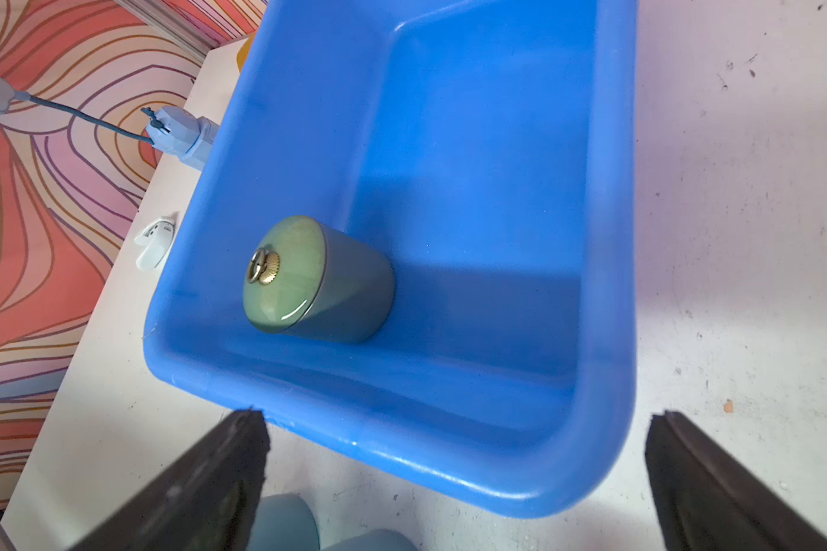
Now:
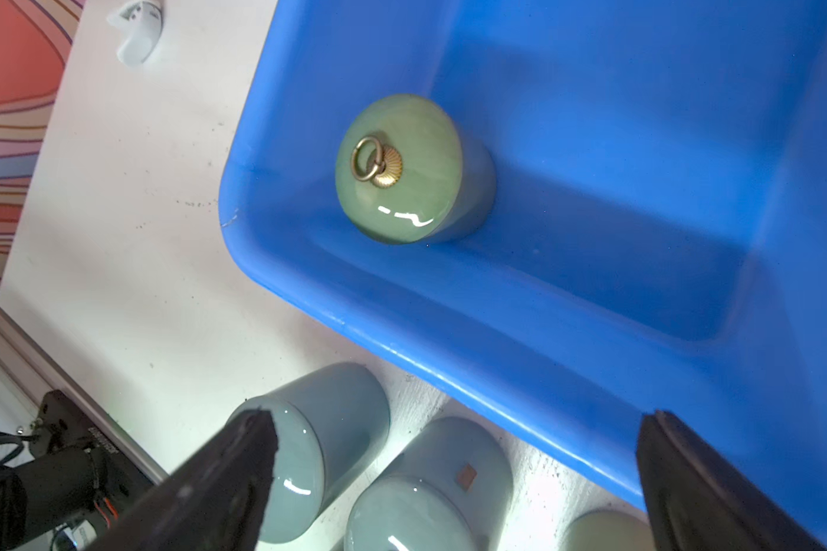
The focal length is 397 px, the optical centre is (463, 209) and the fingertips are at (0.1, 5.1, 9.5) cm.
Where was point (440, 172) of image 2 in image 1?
[307, 262]
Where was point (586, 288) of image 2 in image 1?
[475, 351]
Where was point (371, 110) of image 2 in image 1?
[268, 233]
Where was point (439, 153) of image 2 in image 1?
[307, 248]
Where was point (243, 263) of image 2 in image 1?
[155, 368]
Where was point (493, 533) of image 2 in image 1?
out of view
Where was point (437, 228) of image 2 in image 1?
[311, 309]
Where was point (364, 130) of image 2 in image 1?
[259, 247]
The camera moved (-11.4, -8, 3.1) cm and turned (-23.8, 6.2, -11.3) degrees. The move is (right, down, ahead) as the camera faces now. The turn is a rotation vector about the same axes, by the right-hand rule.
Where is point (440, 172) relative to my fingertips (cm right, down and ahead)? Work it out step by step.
Match in image 1: (307, 262)
Lens distortion: small
With the camera's turn undone = (307, 262) rotated by (23.8, -6.2, 11.3) degrees = (254, 52)
Parallax in x = 254 - 440 = -186 px
Pixels from centre = 254 - 463 = -209 px
Depth = (focal length * move right - pixels from centre * move ahead) / parallax = (397 * (-11.4) - (-209) * 3.1) / (-186) = (-4525.8 - (-647.9)) / (-186) = -3877.9 / (-186) = 20.8 cm
Right of the camera ~ -1.3 cm
Down from the camera ~ -1.8 cm
From the fingertips = (right, down, depth) - fingertips = (-1.3, -1.8, 20.8) - (0.1, 5.1, 9.5) = (-1.4, -6.9, 11.3) cm
Would closing now pinch that exact spot? no
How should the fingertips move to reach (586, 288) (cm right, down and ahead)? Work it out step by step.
Match in image 1: (475, 351)
Lens distortion: small
With the camera's turn undone = (475, 351) rotated by (23.8, -6.2, 11.3) degrees = (421, 177)
Parallax in x = 421 - 586 = -165 px
Pixels from centre = 421 - 463 = -42 px
Depth = (focal length * move right - pixels from centre * move ahead) / parallax = (397 * (-11.4) - (-42) * 3.1) / (-165) = (-4525.8 - (-130.2)) / (-165) = -4395.6 / (-165) = 26.6 cm
Right of the camera ~ 8.3 cm
Down from the camera ~ 4.9 cm
From the fingertips = (right, down, depth) - fingertips = (8.3, 4.9, 26.6) - (0.1, 5.1, 9.5) = (8.2, -0.2, 17.1) cm
Would closing now pinch that exact spot? no
